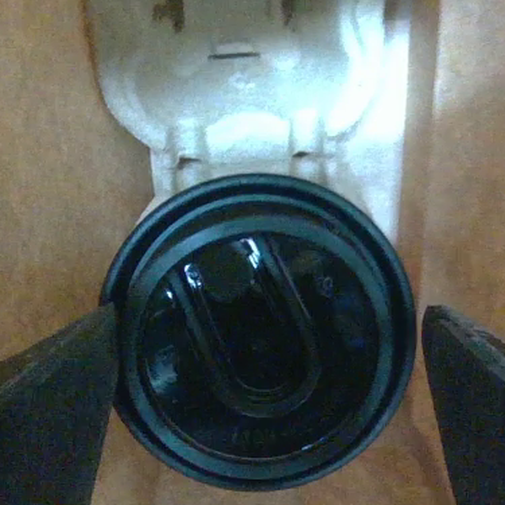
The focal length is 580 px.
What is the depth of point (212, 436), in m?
0.152
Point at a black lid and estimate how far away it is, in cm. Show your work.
Location: (257, 290)
Opposite edges: (241, 175), (281, 486)
Size in pixels = √((281 - 241)² + (486 - 175)²) = 314 px
Actual size ≈ 8.2 cm
Distance from the camera = focal length · actual size / size in pixels = 580 · 8.2 / 314 = 15.1 cm
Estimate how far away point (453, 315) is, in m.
0.132
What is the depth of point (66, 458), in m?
0.110
